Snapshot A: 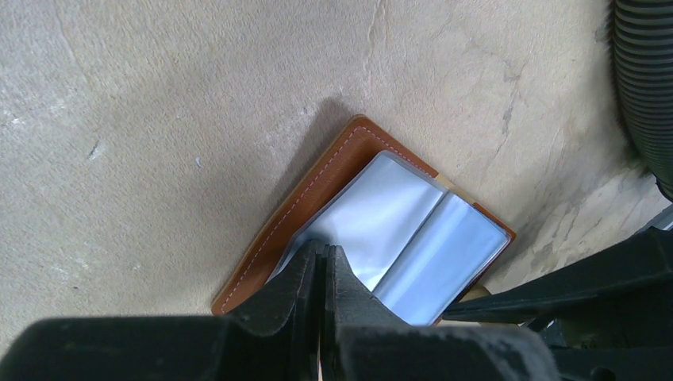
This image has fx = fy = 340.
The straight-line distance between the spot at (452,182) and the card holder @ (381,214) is 5cm.
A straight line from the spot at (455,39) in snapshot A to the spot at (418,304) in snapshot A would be 14cm long.
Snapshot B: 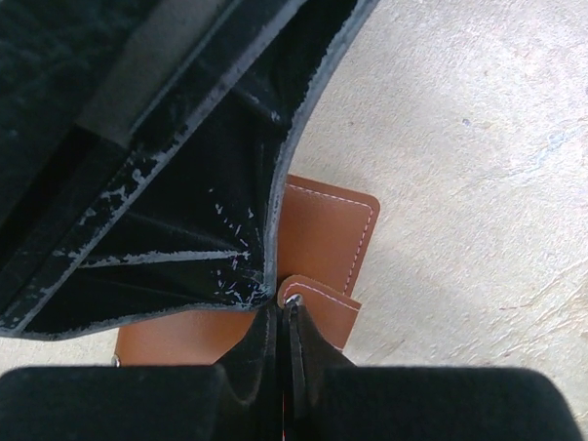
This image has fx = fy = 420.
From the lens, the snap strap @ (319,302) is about 15cm away.
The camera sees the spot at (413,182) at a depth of 16cm.
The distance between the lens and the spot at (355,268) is 16cm.
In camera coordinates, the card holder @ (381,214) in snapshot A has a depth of 16cm.
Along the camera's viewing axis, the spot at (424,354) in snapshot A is 3cm out.
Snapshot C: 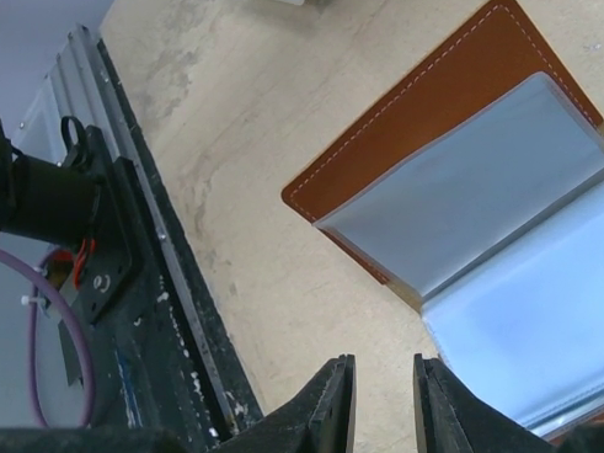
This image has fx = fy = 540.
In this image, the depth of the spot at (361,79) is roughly 30cm.
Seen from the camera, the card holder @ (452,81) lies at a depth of 17cm.
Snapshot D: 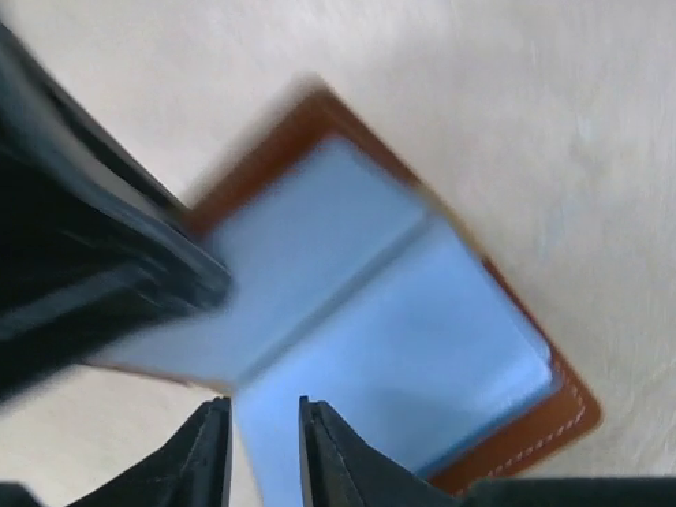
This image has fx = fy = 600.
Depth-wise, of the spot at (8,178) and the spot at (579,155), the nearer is the spot at (8,178).
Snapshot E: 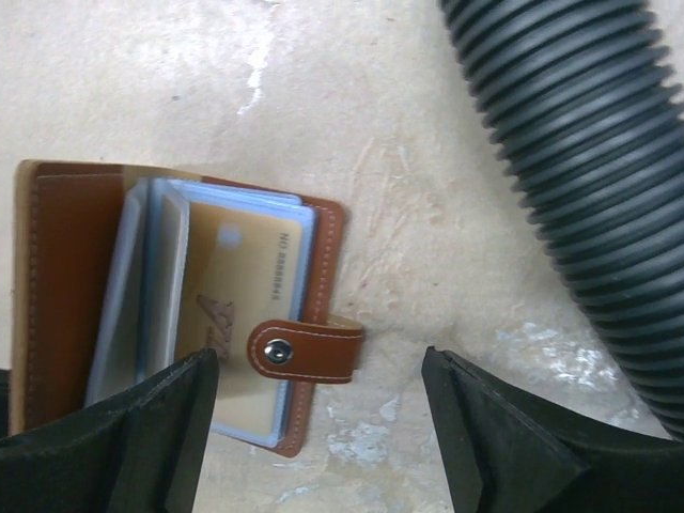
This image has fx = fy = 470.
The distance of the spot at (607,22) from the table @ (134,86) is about 16cm.
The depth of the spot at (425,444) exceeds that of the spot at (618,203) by 7cm.
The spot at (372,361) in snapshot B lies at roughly 18cm from the camera.
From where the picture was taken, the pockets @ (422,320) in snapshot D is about 18cm away.
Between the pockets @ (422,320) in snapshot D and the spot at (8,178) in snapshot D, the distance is 12cm.
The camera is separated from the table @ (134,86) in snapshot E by 18cm.
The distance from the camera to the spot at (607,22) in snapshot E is 11cm.
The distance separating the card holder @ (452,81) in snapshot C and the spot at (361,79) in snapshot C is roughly 14cm.
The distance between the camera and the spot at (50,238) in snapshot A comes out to 11cm.
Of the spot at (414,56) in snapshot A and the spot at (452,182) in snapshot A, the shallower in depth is the spot at (414,56) in snapshot A.
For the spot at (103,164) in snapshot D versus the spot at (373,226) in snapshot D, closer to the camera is the spot at (103,164) in snapshot D.
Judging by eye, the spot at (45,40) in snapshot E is 19cm from the camera.
